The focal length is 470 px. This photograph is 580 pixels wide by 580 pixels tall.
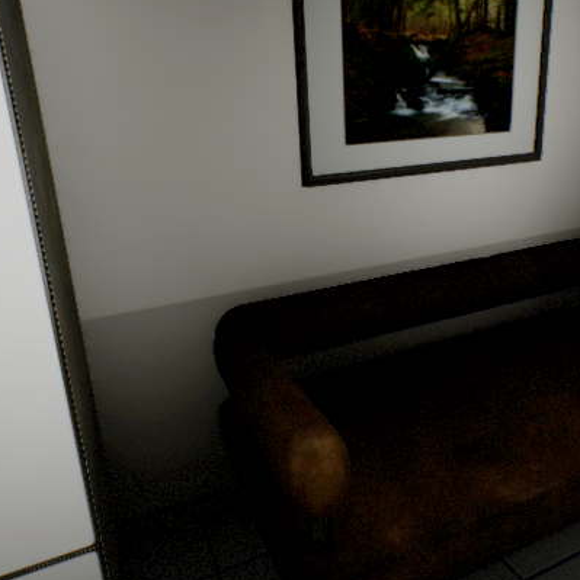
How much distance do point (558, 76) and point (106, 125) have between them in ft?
6.97

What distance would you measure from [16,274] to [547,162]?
2.42 meters

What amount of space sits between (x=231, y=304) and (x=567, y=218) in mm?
1899

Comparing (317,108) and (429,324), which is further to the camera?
(429,324)

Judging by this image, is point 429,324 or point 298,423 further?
point 429,324

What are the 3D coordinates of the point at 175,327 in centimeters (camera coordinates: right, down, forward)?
(-46, 14, 185)

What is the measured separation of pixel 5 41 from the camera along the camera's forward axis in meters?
0.88

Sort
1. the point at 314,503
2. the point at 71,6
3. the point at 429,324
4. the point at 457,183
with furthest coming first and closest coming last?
1. the point at 429,324
2. the point at 457,183
3. the point at 71,6
4. the point at 314,503

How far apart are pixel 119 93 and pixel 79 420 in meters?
1.05

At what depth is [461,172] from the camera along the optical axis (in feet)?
7.11

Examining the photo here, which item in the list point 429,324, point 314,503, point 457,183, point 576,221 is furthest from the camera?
point 576,221

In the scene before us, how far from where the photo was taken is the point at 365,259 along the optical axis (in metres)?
2.10

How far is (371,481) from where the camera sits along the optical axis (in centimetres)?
151

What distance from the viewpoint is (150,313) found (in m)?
1.79

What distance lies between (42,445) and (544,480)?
141 centimetres

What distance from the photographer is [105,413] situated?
184 cm

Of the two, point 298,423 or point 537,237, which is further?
point 537,237

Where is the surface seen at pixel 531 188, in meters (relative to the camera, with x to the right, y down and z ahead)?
(1.23, -0.53, 2.36)

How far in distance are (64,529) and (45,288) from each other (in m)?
0.62

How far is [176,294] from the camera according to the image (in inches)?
71.2

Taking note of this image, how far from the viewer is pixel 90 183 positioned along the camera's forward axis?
1.57 meters

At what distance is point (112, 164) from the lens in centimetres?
158

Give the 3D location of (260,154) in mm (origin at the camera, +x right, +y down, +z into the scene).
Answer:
(-116, -534, 1772)
